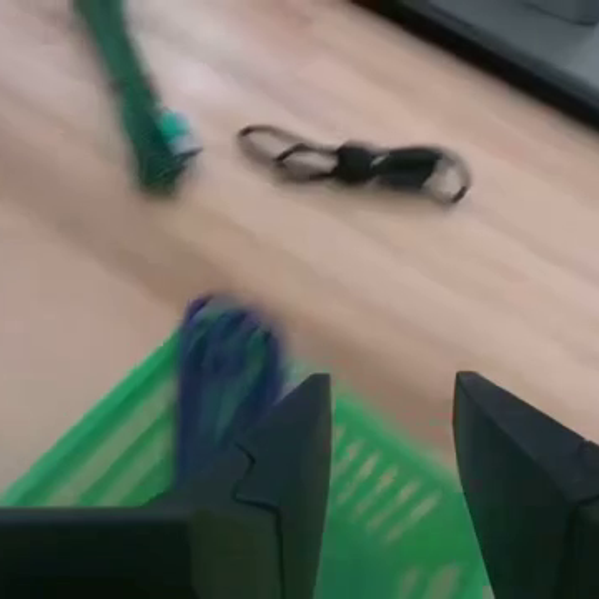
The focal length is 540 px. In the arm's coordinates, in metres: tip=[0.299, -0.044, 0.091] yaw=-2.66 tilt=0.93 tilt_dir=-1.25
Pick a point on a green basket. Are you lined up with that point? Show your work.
Green basket: pixel (400, 534)
Spot straight below the gripper: (309, 504)
Offset right in the picture ≈ 0.035 m
Offset up in the picture ≈ -0.009 m
Picture right, in the arm's axes = (cos(yaw), sin(yaw)) = (cos(-2.66), sin(-2.66)) = (-0.886, -0.463)
Picture up, in the arm's axes = (-sin(yaw), cos(yaw)) = (0.463, -0.886)
Move = offset right × picture right + offset up × picture up = 0.035 × (-0.886, -0.463) + (-0.009) × (0.463, -0.886) = (-0.035, -0.008) m
Target = tip + move = (0.299, -0.044) + (-0.035, -0.008) = (0.264, -0.052) m
Distance to move = √((-0.035)² + (-0.008)²) = 0.036 m
Lined up (within 0.02 m)? 0.036 ≥ 0.02, so no
